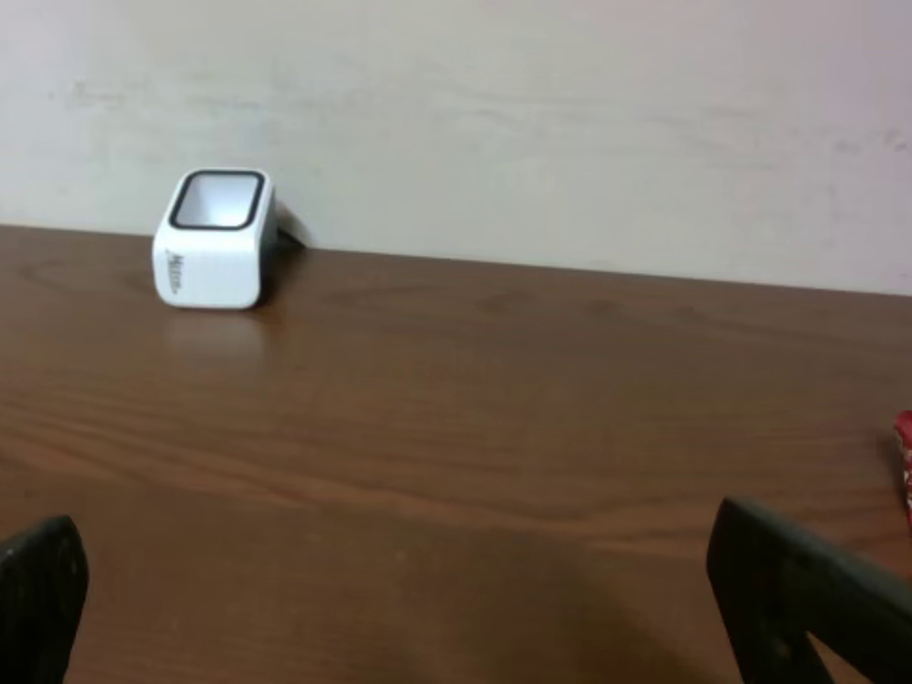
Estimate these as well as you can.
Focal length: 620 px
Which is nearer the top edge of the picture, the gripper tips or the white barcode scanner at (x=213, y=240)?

The white barcode scanner at (x=213, y=240) is closer to the top edge than the gripper tips.

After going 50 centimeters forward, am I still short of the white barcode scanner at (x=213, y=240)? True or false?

false

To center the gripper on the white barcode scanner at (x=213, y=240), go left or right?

Going by the photo, left.

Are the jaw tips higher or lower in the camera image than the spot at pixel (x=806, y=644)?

The jaw tips are higher in the camera image.

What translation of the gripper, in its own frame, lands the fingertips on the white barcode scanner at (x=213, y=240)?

You'd move 13.7 centimeters left, 5.9 centimeters down and 40.0 centimeters forward.

